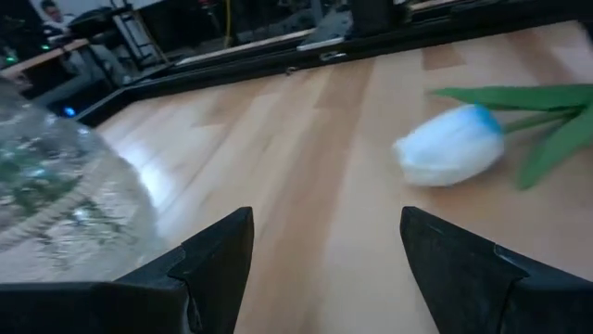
Tell me the distance between the surface at x=342, y=131 and the surface at x=276, y=138.
~5.1cm

Please report the distance between the lens and the surface at x=496, y=316.
~6.2cm

Camera-to-surface at x=218, y=240 range?
~7.8cm

Please report the distance between the lens and the surface at x=342, y=131.
~21.0cm

